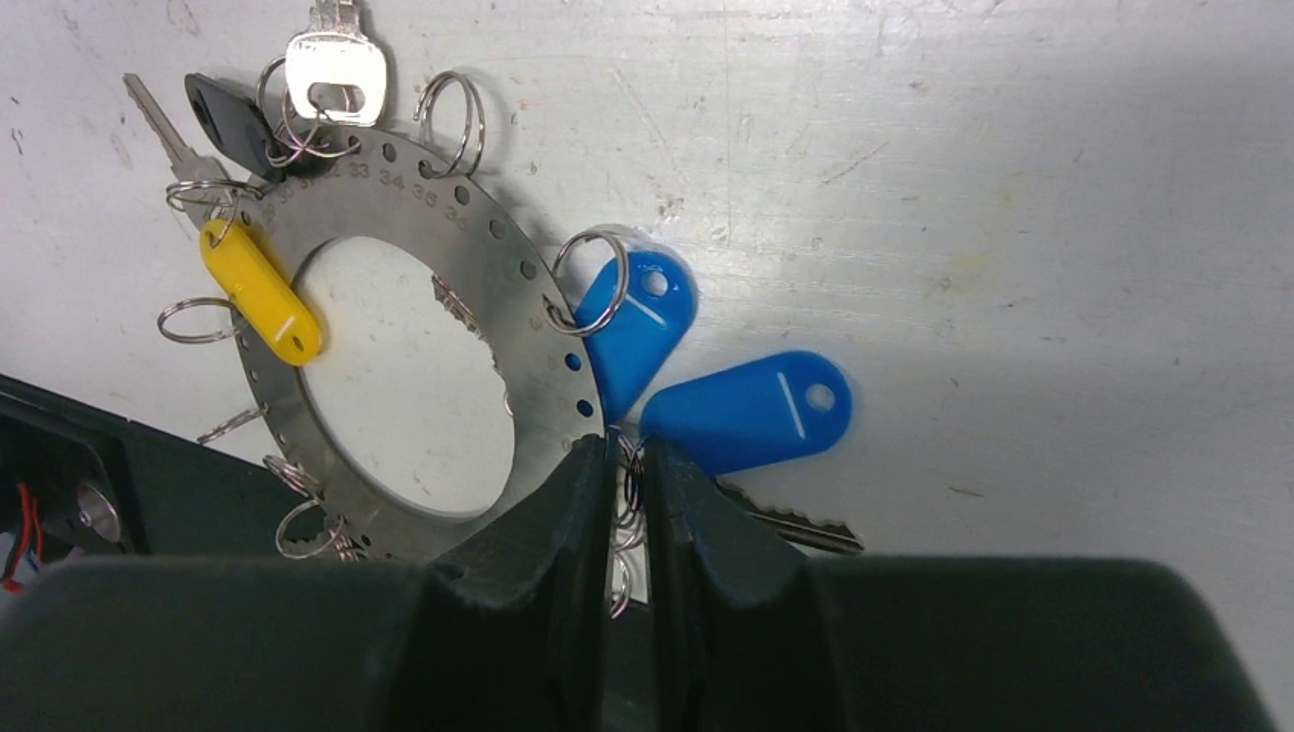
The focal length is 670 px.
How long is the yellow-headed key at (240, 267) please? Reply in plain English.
The actual length of the yellow-headed key at (240, 267) is close to 1.9 inches.
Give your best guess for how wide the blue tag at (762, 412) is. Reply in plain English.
The span of the blue tag at (762, 412) from edge to edge is 0.9 inches.
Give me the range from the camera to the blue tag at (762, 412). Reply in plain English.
The blue tag at (762, 412) is at a depth of 5.4 inches.
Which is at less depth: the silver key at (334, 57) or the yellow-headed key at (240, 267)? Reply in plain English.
Between the silver key at (334, 57) and the yellow-headed key at (240, 267), the one more in the foreground is the silver key.
